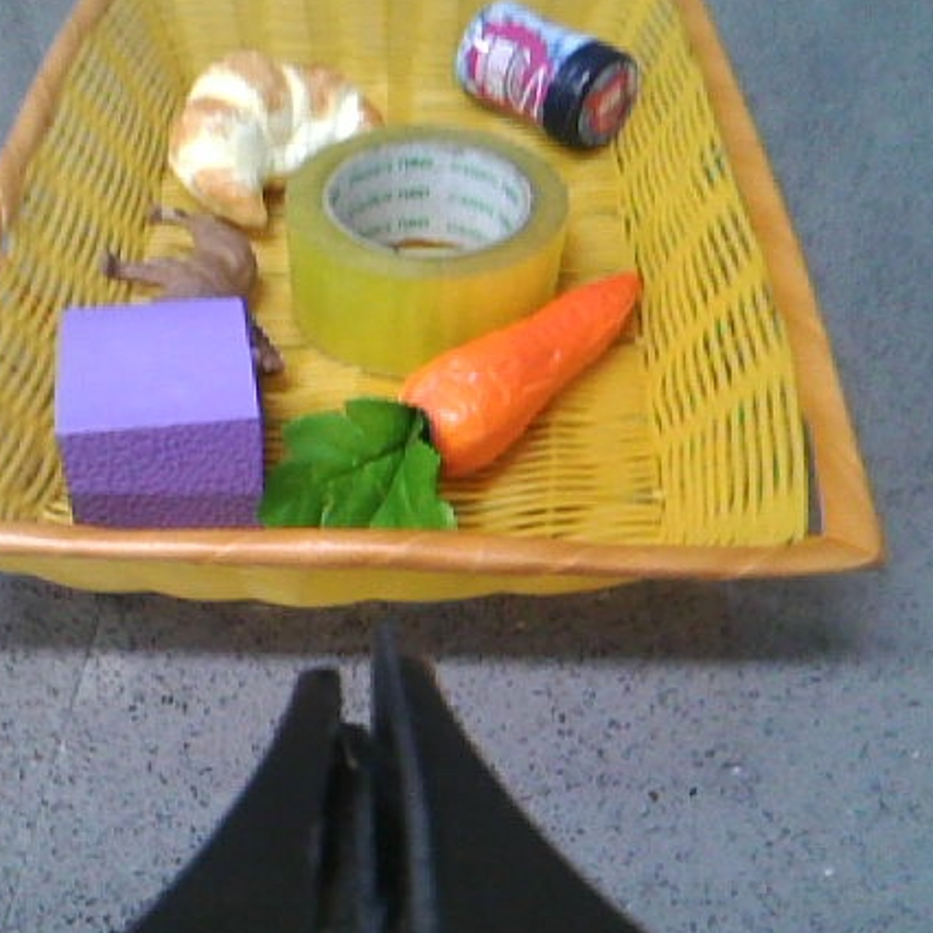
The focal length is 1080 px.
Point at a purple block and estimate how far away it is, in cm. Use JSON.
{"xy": [160, 439], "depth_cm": 31.8}
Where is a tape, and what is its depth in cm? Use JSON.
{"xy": [428, 231], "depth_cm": 47.5}
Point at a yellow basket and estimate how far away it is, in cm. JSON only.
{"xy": [699, 456], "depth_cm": 35.8}
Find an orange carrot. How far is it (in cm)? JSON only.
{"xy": [480, 390], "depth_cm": 35.6}
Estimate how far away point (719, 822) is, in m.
0.306
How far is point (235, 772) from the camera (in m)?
0.319
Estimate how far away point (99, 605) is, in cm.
35.9
